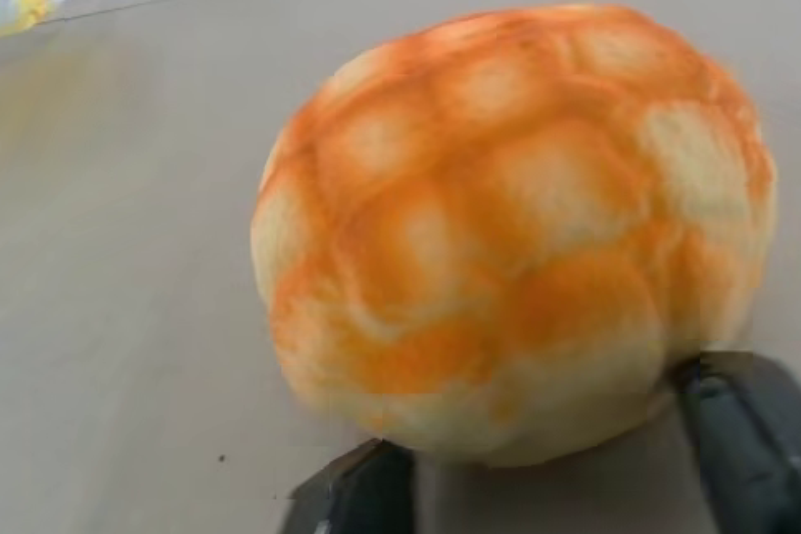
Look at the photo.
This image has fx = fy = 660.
Is the orange snack small enough across to fit a 1.5 inches opening? Write 1 for yes and 0 for no. 0
